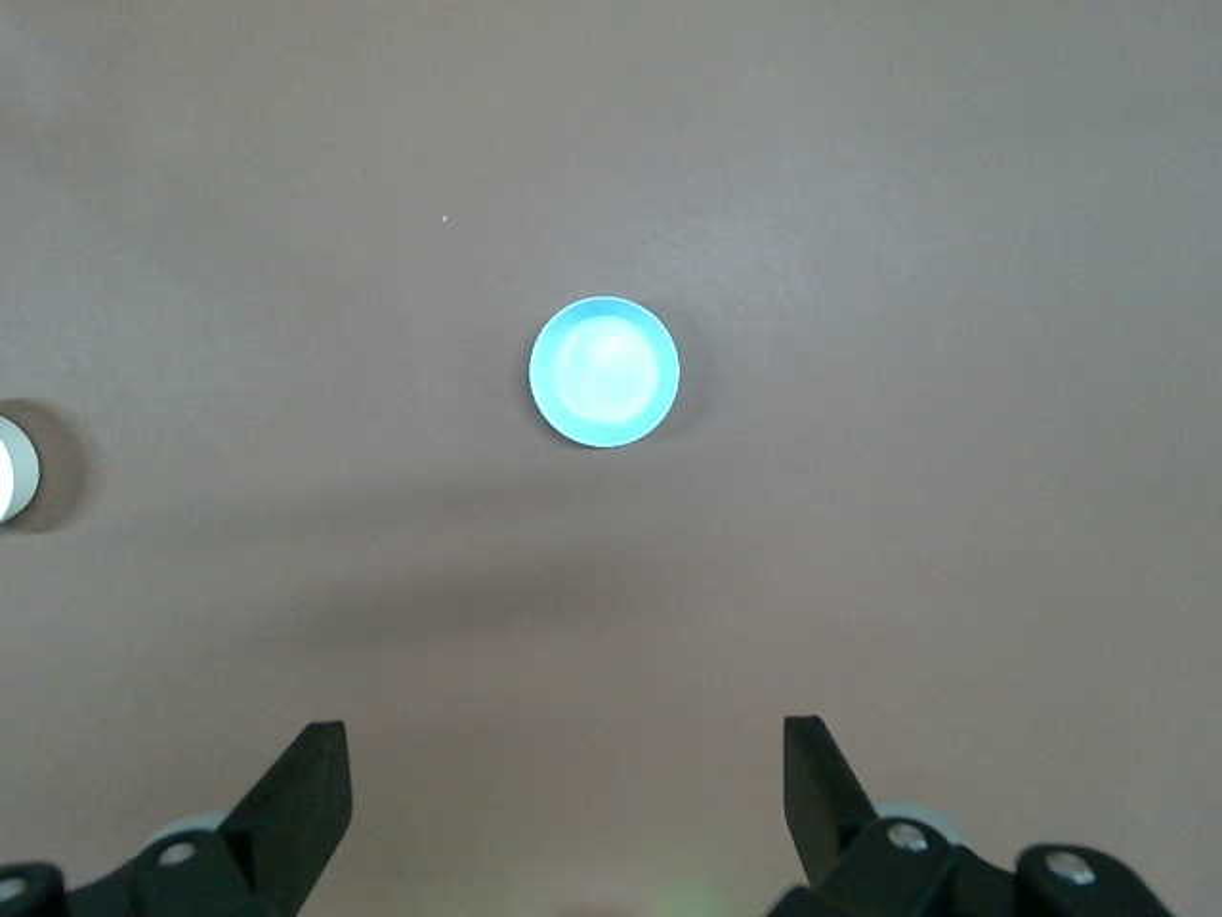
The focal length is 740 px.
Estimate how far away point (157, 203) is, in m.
0.622
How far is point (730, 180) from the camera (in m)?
0.613
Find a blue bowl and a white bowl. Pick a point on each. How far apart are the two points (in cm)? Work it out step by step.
Blue bowl: at (602, 369), depth ≈ 62.2 cm
White bowl: at (10, 467), depth ≈ 60.2 cm
Gap across the image ≈ 49.3 cm
Depth gap = 62.2 - 60.2 = 2.0 cm
Distance = √(gap across the image² + depth gap²) = √(49.3² + 2.0²) = 49.3 cm
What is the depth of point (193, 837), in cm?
10.7
